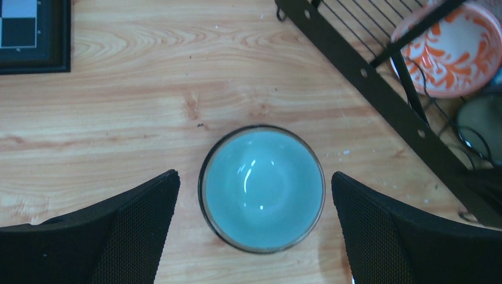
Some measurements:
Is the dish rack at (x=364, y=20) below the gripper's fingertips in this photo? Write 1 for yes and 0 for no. 0
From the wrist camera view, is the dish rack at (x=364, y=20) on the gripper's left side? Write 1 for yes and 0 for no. 0
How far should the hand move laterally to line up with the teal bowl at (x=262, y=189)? 0.7 centimeters right
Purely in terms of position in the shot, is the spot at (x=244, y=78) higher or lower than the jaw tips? higher
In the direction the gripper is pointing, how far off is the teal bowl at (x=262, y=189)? 6.5 centimeters
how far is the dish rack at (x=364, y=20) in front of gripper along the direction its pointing 29.4 centimeters
